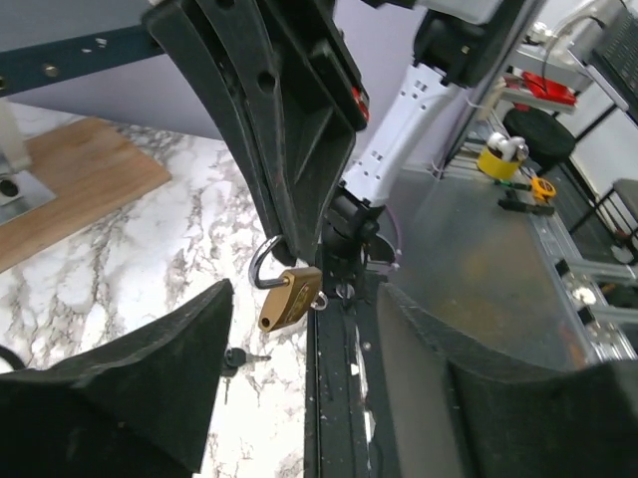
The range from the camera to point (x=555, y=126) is 1582 millimeters.
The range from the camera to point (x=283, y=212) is 176 millimeters.
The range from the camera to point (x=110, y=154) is 705 millimeters.
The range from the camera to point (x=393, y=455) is 67 millimeters.
